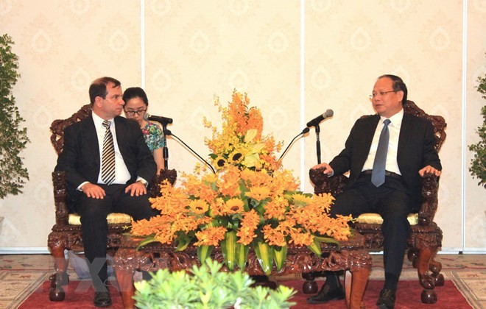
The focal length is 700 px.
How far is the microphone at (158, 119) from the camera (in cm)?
469.1
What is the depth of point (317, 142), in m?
4.758
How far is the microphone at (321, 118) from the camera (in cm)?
465.8
